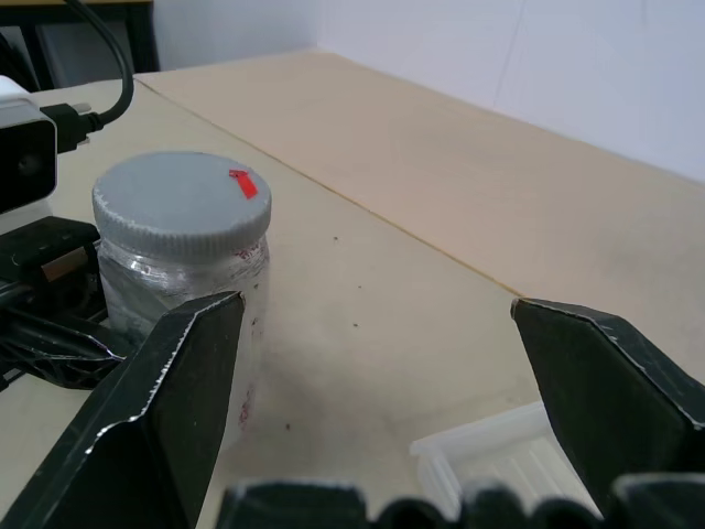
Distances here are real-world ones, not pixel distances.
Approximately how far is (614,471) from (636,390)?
0.01 m

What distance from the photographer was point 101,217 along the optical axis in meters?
0.13

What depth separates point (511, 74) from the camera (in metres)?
0.66

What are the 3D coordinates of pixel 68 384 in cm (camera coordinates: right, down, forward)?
(-9.7, 4.2, 15.0)

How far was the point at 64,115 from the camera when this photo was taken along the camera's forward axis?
17.7 cm

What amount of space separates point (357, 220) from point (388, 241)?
40mm

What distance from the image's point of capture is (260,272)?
0.484 ft

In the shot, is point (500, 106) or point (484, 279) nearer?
point (484, 279)

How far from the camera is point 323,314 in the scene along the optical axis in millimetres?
291

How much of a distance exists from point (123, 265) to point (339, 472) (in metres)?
0.14

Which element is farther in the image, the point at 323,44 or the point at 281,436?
the point at 323,44

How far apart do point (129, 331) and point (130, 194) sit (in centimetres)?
4.6

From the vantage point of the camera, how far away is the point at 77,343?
0.14 m

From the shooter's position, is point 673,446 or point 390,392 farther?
point 390,392

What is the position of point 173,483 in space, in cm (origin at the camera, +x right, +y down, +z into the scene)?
(-2.5, 3.2, 6.2)

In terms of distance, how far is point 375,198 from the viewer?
1.365 feet

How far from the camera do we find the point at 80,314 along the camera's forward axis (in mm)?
170
